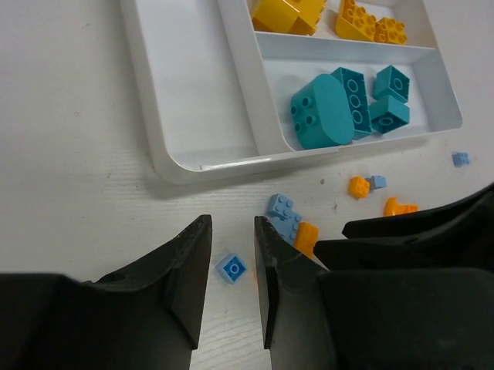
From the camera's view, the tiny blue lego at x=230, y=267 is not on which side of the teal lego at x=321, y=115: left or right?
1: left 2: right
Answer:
2
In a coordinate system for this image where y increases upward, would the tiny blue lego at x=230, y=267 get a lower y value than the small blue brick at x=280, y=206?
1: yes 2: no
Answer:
1
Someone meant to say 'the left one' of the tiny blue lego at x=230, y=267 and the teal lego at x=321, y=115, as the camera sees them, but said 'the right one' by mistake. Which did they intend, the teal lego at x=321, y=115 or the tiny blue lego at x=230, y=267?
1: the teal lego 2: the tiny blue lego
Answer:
2
